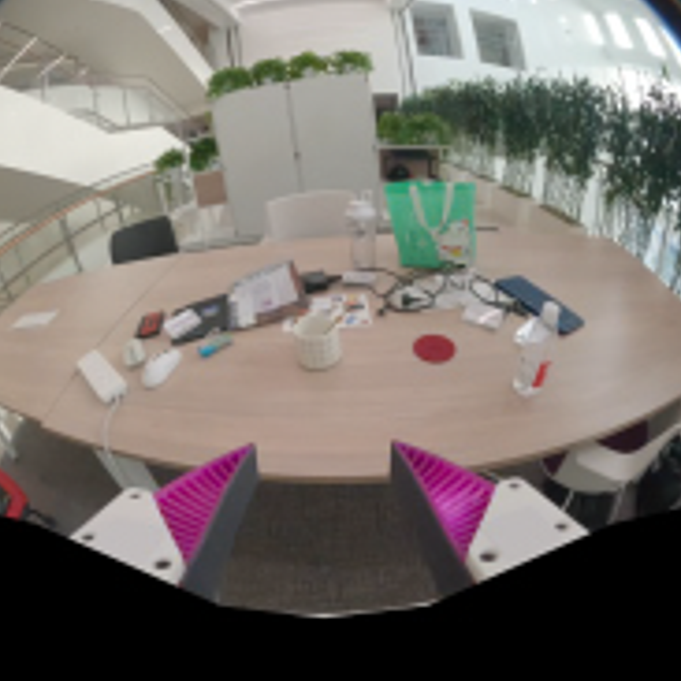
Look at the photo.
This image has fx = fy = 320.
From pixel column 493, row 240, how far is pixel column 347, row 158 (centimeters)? approx. 223.9cm
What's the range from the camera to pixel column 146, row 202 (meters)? approx. 4.080m
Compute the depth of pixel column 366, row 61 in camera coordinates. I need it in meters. approx. 2.242m
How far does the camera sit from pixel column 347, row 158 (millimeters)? approx. 2799mm
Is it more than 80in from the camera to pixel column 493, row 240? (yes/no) no
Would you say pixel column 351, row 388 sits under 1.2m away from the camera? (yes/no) yes
